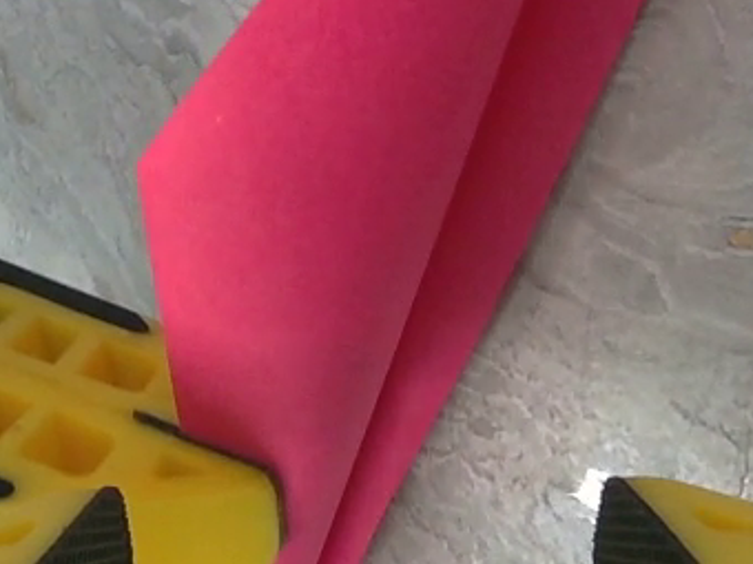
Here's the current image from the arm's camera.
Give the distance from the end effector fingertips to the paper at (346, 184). Roughly 39mm.
